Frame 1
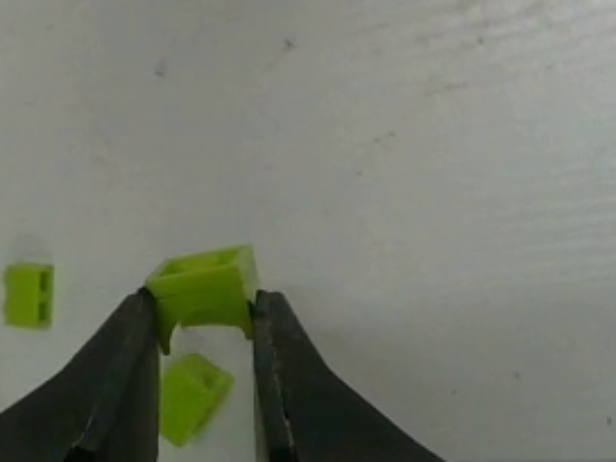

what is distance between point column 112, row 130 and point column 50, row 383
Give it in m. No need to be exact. Just about 0.13m.
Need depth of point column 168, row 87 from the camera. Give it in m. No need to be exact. 0.22m.
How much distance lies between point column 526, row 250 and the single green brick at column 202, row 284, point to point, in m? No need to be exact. Around 0.08m.
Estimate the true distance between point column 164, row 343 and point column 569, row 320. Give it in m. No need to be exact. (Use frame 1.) I'd say 0.10m.
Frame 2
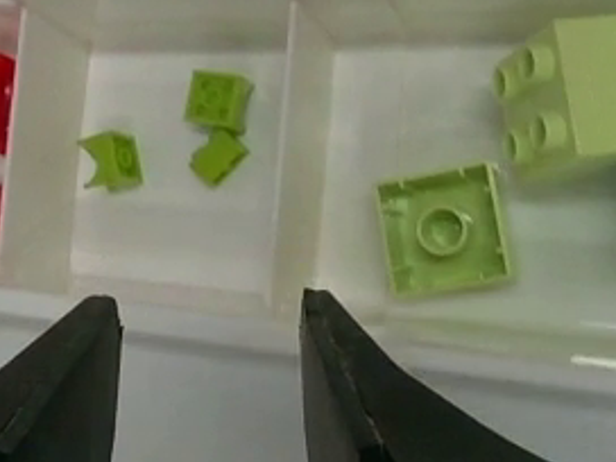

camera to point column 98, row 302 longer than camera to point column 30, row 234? No.
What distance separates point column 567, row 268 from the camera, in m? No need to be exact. Roughly 0.25m from the viewpoint.
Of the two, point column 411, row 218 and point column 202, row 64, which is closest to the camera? The closer one is point column 411, row 218.
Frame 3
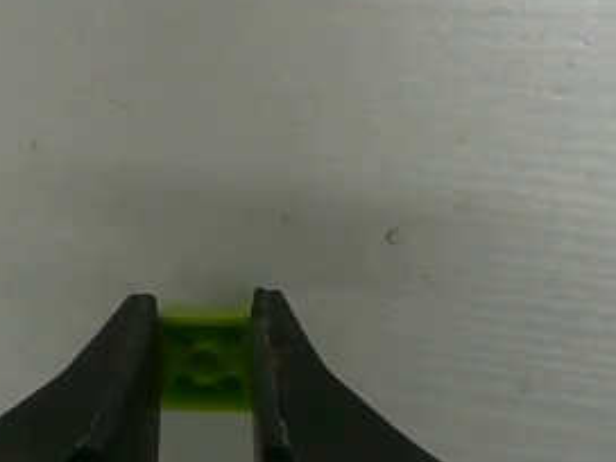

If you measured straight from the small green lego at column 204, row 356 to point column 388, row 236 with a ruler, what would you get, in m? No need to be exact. I get 0.04m.
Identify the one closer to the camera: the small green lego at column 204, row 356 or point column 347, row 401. Point column 347, row 401 sits closer.
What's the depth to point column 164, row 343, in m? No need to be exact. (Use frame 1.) It's 0.15m away.
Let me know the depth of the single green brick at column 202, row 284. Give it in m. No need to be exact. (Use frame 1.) Somewhere near 0.15m.
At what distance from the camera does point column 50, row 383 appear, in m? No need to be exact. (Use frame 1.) It's 0.10m away.
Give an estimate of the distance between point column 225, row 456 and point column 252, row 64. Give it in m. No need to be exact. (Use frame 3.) Estimated: 0.07m.
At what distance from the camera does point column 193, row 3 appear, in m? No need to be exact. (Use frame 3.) Its depth is about 0.16m.
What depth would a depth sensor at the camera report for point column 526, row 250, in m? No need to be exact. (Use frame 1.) It's about 0.20m away.
